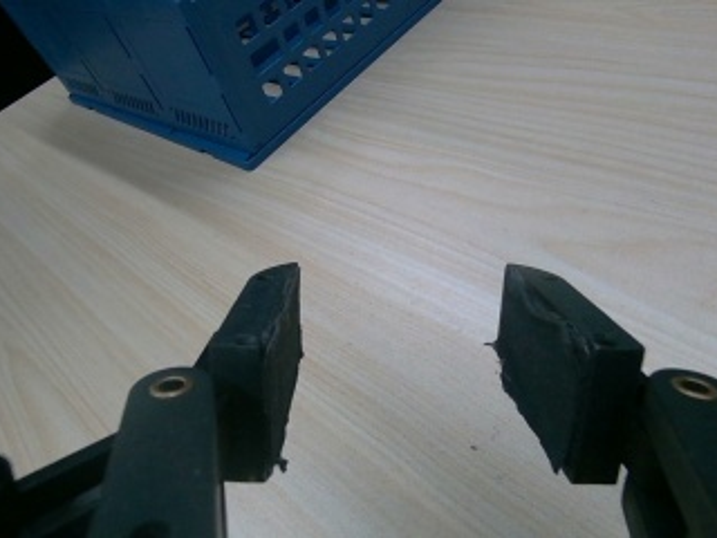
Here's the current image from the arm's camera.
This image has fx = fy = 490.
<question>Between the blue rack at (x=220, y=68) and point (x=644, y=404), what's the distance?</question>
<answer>Approx. 24.3 centimeters.</answer>
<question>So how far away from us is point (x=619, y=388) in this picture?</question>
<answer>Approx. 6.9 centimeters.</answer>
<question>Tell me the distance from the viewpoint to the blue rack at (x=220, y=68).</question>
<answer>Approx. 24.7 centimeters.</answer>
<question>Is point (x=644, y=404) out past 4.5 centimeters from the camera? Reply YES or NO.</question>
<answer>YES.</answer>
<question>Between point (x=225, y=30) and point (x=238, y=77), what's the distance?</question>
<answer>Approx. 2.4 centimeters.</answer>
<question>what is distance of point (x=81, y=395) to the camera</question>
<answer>Approx. 20.8 centimeters.</answer>
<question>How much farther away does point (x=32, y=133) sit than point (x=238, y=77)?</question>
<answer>Approx. 13.9 centimeters.</answer>
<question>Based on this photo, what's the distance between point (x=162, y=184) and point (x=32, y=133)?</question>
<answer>Approx. 18.6 centimeters.</answer>
